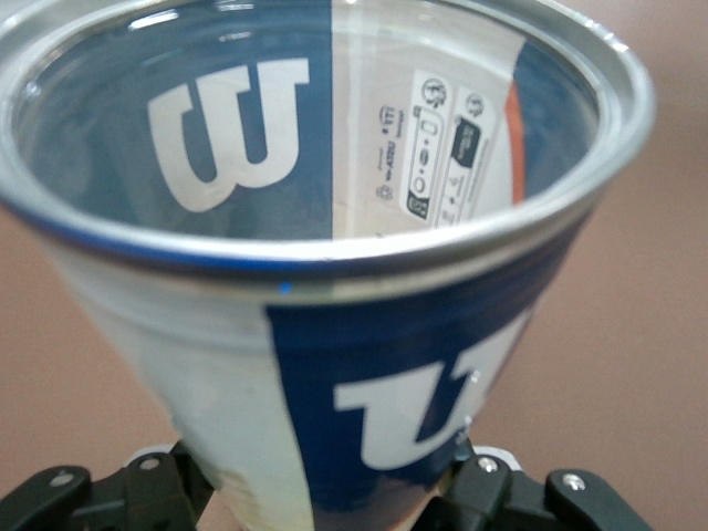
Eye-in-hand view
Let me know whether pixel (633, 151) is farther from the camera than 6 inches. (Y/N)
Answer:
Y.
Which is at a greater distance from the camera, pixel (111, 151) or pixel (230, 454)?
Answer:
Pixel (111, 151).
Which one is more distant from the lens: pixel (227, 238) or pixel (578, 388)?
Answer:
Pixel (578, 388).
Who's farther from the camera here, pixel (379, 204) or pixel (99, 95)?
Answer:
Pixel (379, 204).
